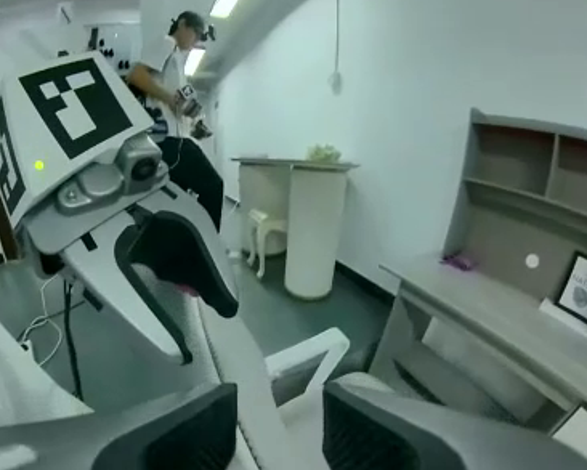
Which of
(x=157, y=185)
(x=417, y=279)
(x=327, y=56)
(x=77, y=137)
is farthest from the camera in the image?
(x=327, y=56)

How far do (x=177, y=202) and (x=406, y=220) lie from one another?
4.091 ft

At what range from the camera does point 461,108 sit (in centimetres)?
89.3

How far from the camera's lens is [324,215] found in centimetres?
122.4

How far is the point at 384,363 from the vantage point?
38.42 inches

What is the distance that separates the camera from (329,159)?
1.305 metres

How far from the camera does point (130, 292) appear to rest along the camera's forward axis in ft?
0.376

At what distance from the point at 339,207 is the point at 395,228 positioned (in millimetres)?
331

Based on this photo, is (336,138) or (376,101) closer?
(376,101)

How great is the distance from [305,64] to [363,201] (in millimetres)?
1261

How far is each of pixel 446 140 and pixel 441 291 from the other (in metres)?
0.702

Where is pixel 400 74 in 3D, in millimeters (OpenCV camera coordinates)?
(555, -837, 1120)

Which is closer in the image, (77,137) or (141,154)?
(77,137)

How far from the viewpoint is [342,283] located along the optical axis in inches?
61.14

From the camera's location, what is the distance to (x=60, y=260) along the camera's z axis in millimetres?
103

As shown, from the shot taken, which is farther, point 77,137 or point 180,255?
point 180,255

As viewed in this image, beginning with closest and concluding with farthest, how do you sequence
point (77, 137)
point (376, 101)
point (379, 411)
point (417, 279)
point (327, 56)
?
point (379, 411), point (77, 137), point (417, 279), point (376, 101), point (327, 56)

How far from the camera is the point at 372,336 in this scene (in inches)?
43.41

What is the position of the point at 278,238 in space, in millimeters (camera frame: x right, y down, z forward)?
(-119, 24, 1904)

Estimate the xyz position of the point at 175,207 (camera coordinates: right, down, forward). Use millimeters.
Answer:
(-85, -21, 164)

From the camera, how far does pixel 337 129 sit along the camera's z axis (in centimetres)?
159.7

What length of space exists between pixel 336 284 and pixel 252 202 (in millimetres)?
833

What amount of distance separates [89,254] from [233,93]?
4004mm
